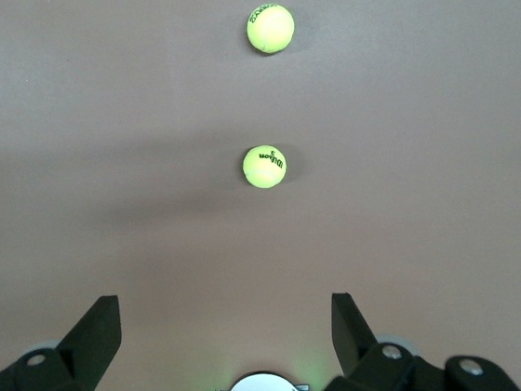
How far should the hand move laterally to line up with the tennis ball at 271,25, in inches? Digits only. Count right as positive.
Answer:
1.7
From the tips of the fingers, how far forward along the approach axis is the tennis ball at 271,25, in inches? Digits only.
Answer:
14.3
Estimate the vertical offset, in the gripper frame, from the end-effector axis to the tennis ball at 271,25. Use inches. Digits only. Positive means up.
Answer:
8.6
